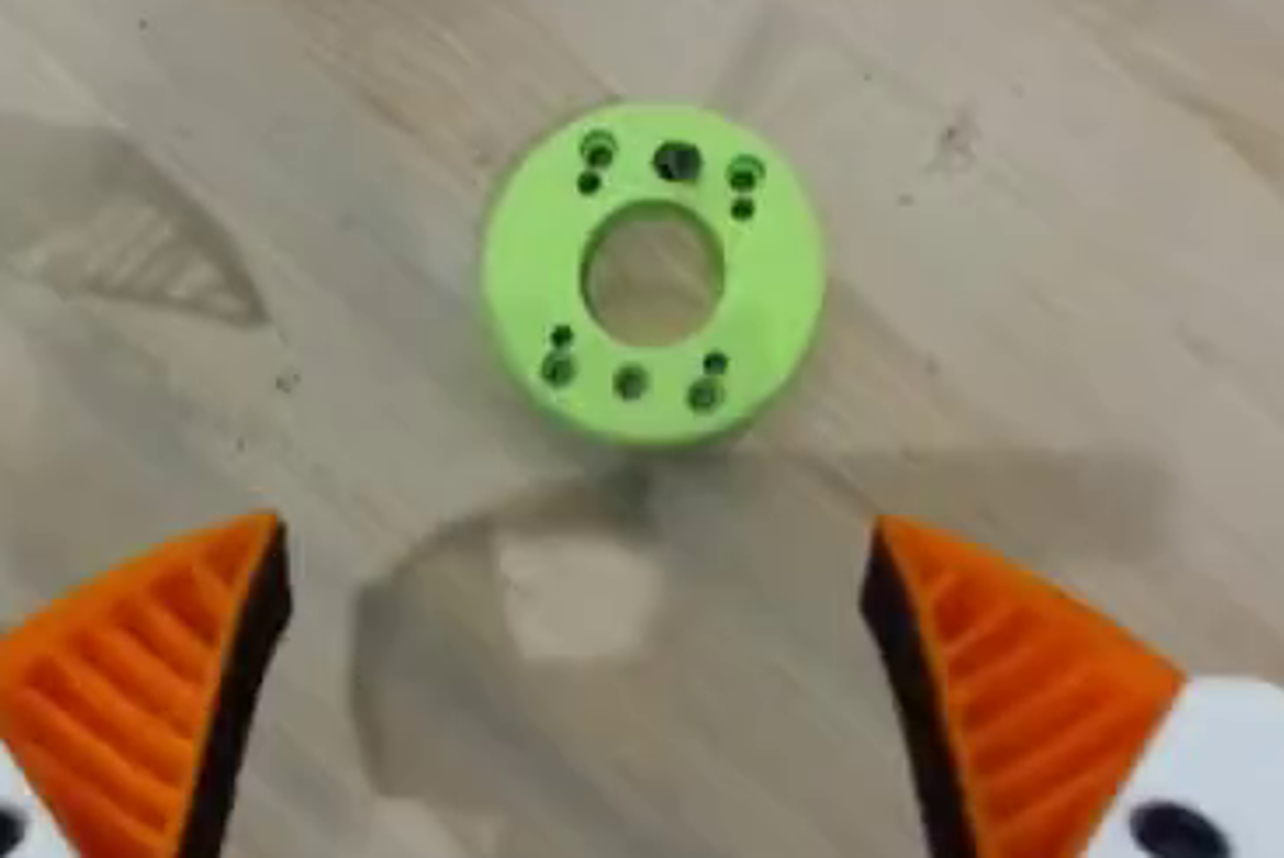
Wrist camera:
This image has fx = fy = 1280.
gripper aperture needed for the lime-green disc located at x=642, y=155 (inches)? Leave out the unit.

3.5

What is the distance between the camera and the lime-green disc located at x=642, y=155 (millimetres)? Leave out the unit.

334

